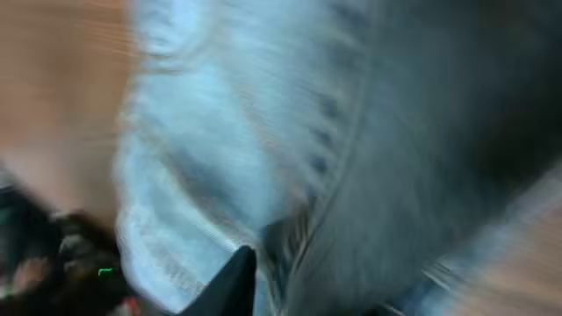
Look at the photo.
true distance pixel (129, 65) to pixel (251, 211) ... 141 mm
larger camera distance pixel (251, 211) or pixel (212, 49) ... pixel (251, 211)
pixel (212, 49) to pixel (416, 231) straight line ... 144 mm
